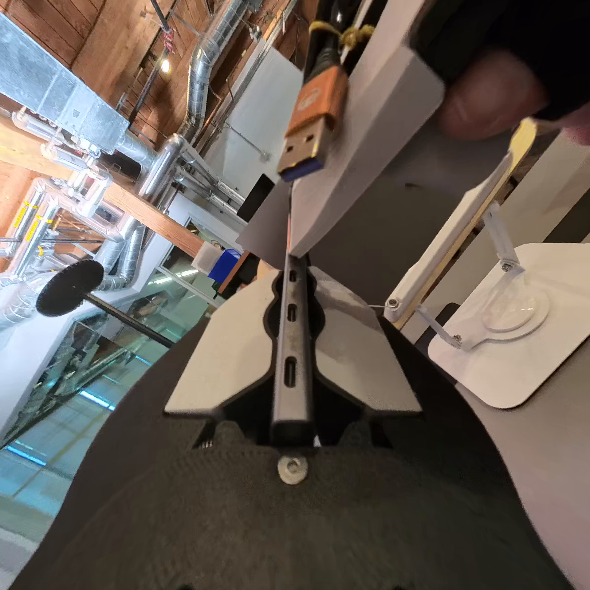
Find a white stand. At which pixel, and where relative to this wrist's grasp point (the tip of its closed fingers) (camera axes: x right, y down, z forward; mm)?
[510, 319], offset (280, 42, 178)

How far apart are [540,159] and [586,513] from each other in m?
0.56

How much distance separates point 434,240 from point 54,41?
3416mm

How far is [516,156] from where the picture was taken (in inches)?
10.28

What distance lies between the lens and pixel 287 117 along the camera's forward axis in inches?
161.06

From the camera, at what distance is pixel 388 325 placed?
8.9cm

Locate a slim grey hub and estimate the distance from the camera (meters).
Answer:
[292, 351], 0.069 meters

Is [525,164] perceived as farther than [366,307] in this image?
Yes

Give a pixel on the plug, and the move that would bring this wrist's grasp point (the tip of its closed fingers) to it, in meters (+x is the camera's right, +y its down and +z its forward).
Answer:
(319, 105), offset (0.006, -0.037, -0.080)

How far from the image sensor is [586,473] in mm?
203

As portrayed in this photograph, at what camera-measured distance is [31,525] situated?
10.731ft

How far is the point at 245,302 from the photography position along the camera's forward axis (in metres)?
0.10

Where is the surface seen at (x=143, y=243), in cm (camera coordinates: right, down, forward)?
(-223.9, -75.9, 367.0)

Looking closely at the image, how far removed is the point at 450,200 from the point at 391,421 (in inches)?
11.61

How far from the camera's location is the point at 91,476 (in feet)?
0.17

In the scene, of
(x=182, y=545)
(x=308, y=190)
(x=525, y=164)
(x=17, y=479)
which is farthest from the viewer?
(x=17, y=479)

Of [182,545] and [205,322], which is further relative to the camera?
[205,322]

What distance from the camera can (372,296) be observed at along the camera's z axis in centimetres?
28.6

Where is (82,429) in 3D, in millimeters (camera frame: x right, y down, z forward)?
(-4029, 2545, 4686)

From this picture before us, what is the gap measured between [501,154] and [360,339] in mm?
72
